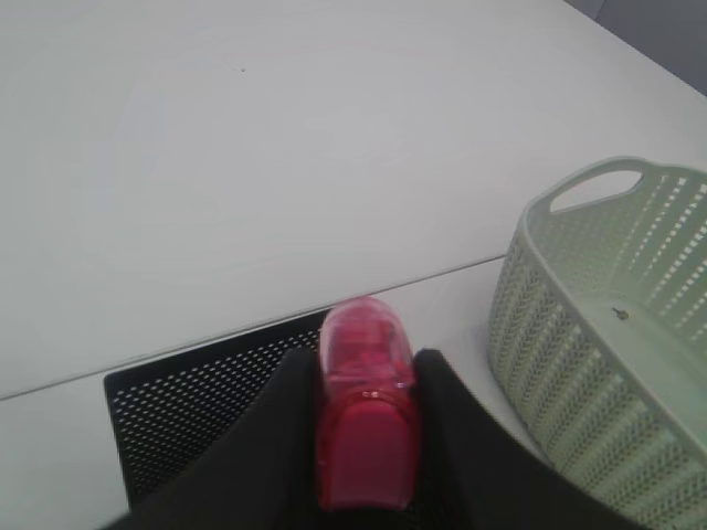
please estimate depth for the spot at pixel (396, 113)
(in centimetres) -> 46.9 cm
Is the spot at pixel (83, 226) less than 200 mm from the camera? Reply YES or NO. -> NO
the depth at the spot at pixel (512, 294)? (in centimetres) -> 25.2 cm
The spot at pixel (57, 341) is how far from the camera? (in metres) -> 0.265 m
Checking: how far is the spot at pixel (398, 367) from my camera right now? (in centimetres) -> 10.2 cm
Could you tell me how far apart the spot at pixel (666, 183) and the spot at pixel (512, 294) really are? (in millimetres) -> 124 mm
